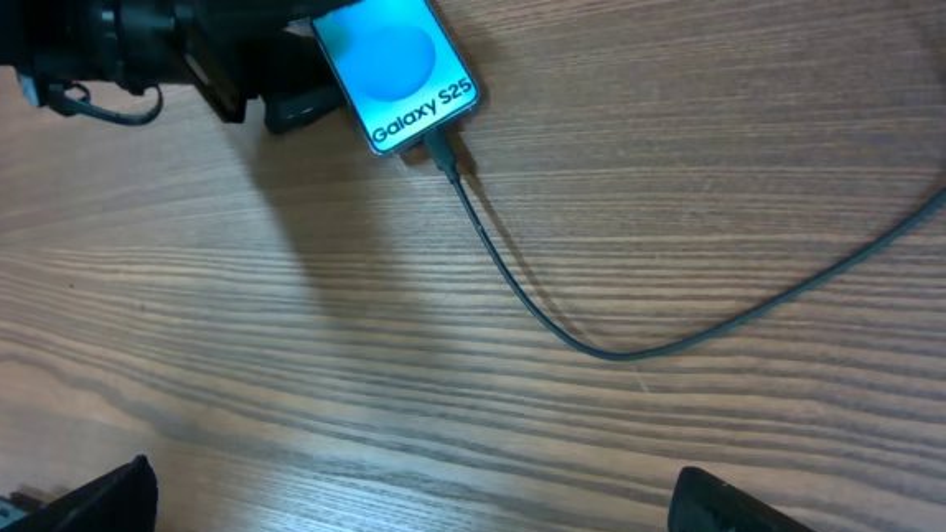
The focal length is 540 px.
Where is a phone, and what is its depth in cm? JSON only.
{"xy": [409, 84], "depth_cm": 30.9}
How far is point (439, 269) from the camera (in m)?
0.31
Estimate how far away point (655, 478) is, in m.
0.25
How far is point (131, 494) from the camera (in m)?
0.09
